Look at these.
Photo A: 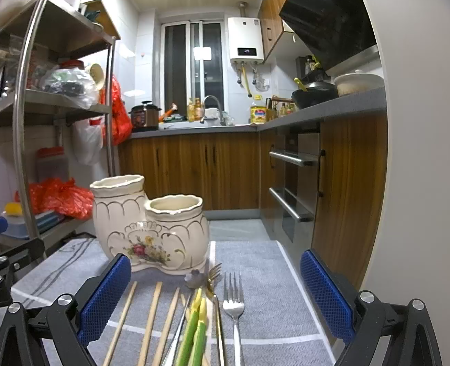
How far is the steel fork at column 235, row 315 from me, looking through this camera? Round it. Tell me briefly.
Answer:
It's 20 cm away.
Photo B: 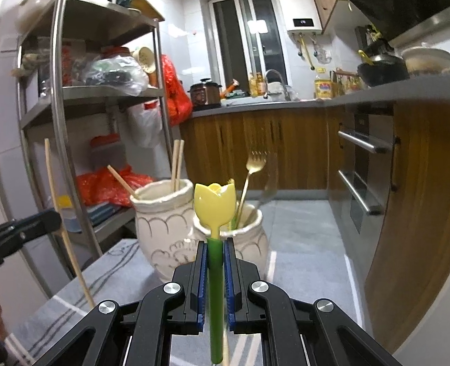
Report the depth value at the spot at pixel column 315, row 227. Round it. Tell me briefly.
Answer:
126 cm from the camera.
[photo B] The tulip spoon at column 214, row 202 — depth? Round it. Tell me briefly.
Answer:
Its depth is about 12 cm.
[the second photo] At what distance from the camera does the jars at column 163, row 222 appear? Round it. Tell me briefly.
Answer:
Close to 23 cm.
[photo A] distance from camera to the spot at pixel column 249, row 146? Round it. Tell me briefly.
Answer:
The camera is 169 cm from the spot at pixel column 249, row 146.
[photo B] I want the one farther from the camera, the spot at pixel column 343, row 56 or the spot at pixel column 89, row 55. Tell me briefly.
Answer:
It would be the spot at pixel column 343, row 56.
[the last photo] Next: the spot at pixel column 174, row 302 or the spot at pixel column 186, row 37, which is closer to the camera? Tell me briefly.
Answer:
The spot at pixel column 174, row 302, by the look of it.
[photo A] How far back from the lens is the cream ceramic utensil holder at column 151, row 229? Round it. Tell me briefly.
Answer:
Roughly 26 cm from the viewpoint.
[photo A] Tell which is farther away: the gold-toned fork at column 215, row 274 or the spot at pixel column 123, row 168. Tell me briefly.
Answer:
Looks like the spot at pixel column 123, row 168.
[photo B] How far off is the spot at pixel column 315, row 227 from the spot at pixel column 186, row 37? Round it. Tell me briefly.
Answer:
They're about 217 cm apart.
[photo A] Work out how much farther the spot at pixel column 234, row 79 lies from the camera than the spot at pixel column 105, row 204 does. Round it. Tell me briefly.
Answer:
186 cm, approximately.
